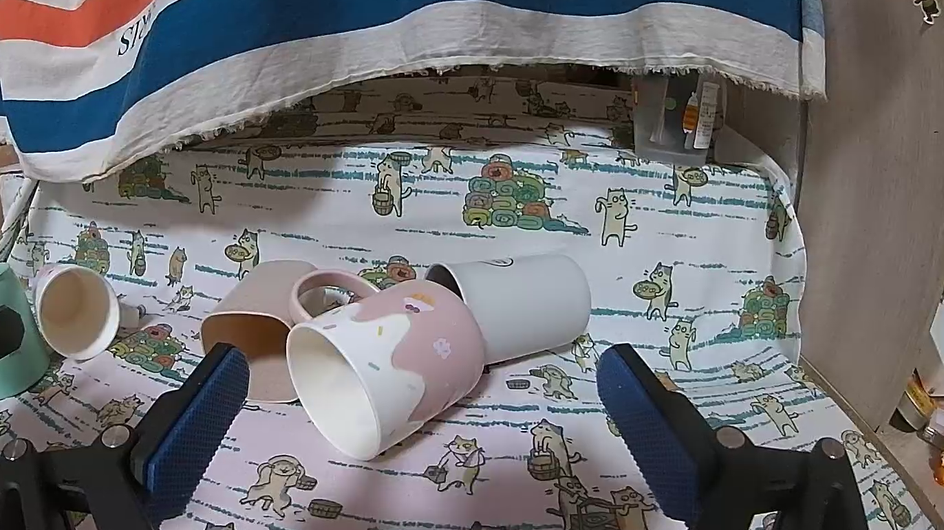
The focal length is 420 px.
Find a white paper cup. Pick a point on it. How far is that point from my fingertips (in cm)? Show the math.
Where the fingertips would meet: pixel (427, 340), depth ≈ 12.9 cm
White paper cup: pixel (528, 304), depth ≈ 28.0 cm
Ahead = object depth − fingertip depth = 28.0 − 12.9 = 15.1 cm
Right of the fingertips ≈ 7.0 cm
Down from the fingertips ≈ 1.9 cm
Straight-line distance = √(ahead² + right² + down²) = √(15.1² + 7.0² + 1.9²) = 16.8 cm
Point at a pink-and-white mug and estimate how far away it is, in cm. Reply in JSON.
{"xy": [376, 366], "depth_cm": 18.8}
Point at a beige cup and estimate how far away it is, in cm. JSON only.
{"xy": [261, 311], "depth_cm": 24.2}
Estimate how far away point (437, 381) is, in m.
0.209
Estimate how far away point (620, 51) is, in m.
0.320
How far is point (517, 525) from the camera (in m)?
0.163
